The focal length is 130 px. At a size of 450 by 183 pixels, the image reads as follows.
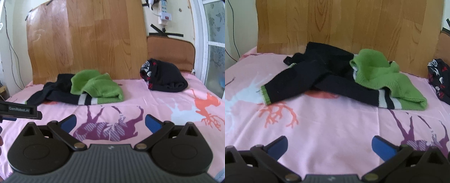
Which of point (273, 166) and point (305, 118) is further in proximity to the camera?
point (305, 118)

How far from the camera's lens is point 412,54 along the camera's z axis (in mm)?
472

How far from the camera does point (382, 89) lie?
0.311m

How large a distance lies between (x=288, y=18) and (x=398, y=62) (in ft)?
1.544

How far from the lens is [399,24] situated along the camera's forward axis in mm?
421

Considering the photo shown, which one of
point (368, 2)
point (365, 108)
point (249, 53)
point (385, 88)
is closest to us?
point (365, 108)

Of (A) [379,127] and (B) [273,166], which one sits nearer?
(B) [273,166]

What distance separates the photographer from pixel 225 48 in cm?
46.6

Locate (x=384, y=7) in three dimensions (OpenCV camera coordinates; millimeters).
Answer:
(171, -310, 396)

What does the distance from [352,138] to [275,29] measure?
0.514 metres

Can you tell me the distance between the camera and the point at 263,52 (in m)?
0.517

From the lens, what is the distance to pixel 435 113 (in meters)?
0.289

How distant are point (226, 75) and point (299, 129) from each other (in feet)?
1.145

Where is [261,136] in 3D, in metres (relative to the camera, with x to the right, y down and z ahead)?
(-0.124, 0.072, 0.185)

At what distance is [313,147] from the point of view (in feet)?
0.610

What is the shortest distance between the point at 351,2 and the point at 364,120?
40.6cm

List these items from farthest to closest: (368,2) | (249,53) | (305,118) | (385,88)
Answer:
(249,53), (368,2), (385,88), (305,118)

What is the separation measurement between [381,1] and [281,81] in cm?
43.0

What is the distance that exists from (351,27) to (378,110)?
0.337 m

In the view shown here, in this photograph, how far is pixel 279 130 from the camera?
201mm

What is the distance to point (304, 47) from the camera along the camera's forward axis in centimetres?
51.0

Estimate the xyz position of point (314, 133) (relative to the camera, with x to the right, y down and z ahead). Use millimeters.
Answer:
(-38, 68, 207)

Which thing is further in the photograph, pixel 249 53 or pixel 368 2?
pixel 249 53
